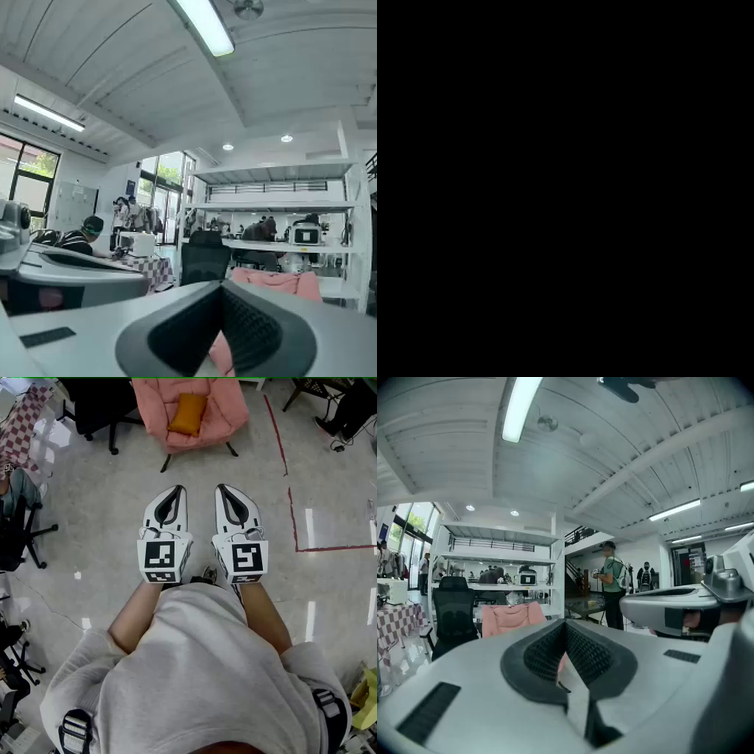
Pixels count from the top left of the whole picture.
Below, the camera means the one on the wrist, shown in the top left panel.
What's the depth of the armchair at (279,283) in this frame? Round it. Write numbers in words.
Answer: Three feet.
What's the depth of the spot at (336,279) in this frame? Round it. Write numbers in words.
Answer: Four feet.
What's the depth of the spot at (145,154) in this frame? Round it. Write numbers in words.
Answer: Twelve feet.
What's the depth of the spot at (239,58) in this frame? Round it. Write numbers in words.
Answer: Five feet.
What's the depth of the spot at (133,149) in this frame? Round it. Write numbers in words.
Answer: Thirteen feet.
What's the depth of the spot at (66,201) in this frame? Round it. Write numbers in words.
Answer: Eleven feet.
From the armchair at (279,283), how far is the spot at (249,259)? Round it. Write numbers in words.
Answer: Four feet.
